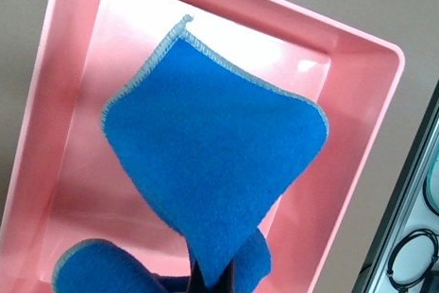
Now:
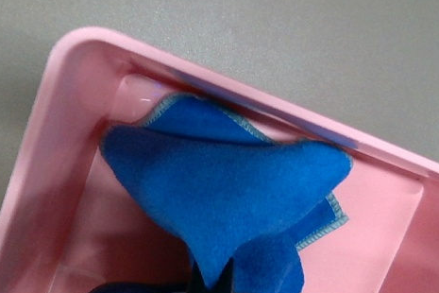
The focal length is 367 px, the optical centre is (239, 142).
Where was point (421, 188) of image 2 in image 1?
[328, 60]
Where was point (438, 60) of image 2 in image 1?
out of view
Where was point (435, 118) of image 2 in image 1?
[336, 9]
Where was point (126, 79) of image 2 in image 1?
out of view
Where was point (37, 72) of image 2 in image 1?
out of view
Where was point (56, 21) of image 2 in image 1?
out of view
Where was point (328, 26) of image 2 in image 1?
out of view
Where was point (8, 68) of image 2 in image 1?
out of view
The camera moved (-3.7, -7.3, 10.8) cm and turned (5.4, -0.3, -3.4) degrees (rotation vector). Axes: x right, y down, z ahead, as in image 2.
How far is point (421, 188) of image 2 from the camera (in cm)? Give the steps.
In image 1: (328, 60)
Lens distortion: small
Corrected for the turn = (328, 60) rotated by (-5.4, 0.3, 3.4) degrees = (332, 101)
Parallax in x = 332 - 421 = -89 px
Pixels from centre = 332 - 239 = 93 px
Depth = (focal length · move right - pixels from centre · move ahead) / parallax = (367 · (-3.7) - 93 · 10.8) / (-89) = (-1357.9 - 1004.4) / (-89) = -2362.3 / (-89) = 26.5 cm
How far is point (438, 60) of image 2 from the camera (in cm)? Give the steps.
In image 1: out of view, so can't triangulate
Estimated depth ≈ 25.1 cm
